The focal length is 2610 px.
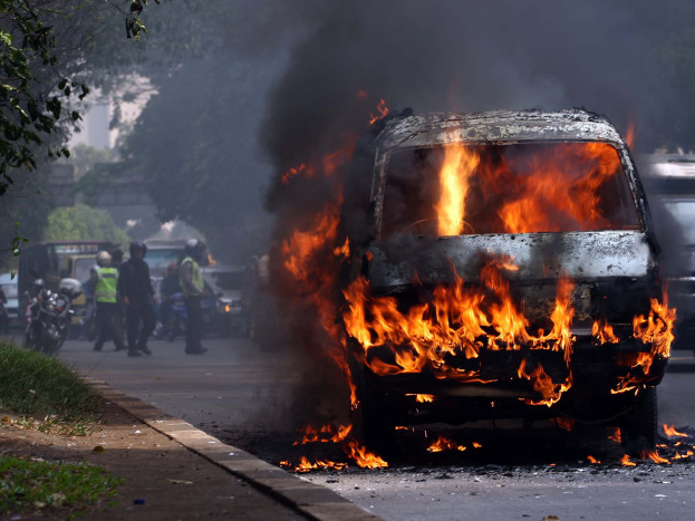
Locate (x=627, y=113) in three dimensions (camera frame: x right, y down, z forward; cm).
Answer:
(375, -197, 3499)

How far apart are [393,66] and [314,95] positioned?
6.38 feet

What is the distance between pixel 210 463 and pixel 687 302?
16047 millimetres

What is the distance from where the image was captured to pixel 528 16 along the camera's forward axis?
3040 centimetres

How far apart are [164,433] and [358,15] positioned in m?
11.0

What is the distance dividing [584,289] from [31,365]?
772 centimetres

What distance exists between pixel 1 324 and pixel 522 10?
47064 mm

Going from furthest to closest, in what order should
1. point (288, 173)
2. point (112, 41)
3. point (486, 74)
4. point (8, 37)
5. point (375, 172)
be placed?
point (112, 41) > point (486, 74) > point (288, 173) > point (375, 172) > point (8, 37)

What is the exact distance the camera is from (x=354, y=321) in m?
14.6

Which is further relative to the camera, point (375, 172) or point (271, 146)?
point (271, 146)

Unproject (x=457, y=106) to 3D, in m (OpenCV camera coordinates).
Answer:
(1.14, -1.58, 26.88)

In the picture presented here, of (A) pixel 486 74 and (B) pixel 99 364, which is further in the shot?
(B) pixel 99 364

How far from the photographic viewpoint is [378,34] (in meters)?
26.3

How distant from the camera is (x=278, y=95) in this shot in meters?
24.9

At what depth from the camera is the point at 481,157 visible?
51.4 ft

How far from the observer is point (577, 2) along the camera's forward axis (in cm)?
3357

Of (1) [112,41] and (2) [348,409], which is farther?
(1) [112,41]

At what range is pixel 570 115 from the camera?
16.5 meters

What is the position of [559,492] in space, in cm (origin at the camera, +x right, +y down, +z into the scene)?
(103, 113, 1276)

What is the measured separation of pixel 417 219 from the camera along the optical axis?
15.3 m

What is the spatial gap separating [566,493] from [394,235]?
273cm

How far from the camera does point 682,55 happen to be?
54.0 m

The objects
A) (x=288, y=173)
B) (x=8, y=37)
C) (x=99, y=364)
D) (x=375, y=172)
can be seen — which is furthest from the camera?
(x=99, y=364)
